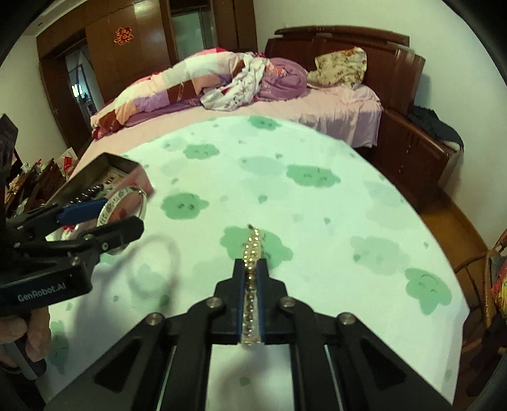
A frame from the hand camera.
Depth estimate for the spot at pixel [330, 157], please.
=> 25.3 cm.
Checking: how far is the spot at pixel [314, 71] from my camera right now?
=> 110.2 cm.
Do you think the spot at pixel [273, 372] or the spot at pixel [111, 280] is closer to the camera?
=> The spot at pixel [273, 372].
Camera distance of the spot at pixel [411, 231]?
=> 15.5 cm.
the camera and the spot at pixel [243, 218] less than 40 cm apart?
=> Yes.
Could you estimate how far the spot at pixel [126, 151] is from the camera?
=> 71.0 cm.
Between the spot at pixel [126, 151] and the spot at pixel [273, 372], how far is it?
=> 91.7 cm.
